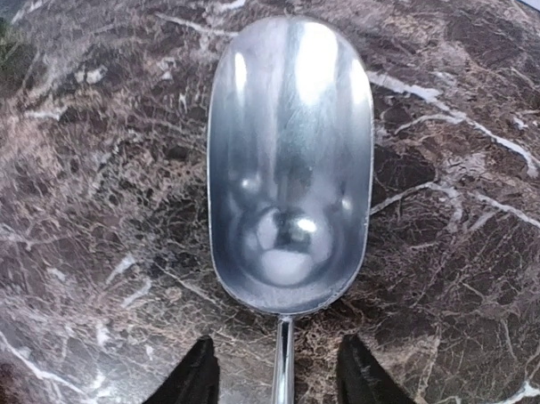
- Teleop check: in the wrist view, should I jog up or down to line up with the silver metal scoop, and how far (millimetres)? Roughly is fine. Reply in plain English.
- 65 millimetres up relative to the gripper axis.
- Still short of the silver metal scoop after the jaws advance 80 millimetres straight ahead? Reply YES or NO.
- NO
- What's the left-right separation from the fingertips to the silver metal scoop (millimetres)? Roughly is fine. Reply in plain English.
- 4 millimetres to the right, more or less.
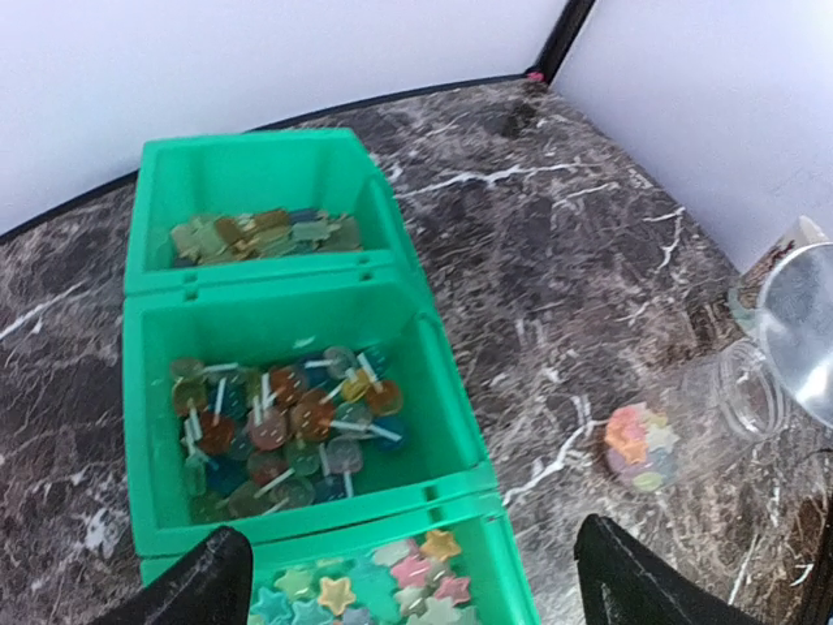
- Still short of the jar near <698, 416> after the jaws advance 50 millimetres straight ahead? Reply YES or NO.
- YES
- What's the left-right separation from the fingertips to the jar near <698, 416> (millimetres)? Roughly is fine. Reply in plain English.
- 165 millimetres to the right, more or less.
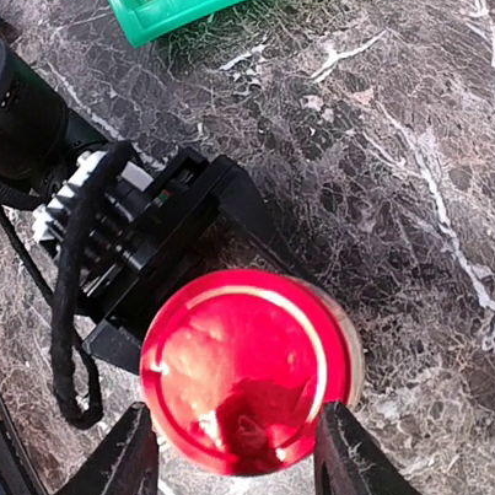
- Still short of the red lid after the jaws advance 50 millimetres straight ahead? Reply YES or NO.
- NO
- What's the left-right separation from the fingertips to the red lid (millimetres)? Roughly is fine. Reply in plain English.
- 2 millimetres to the right, more or less.
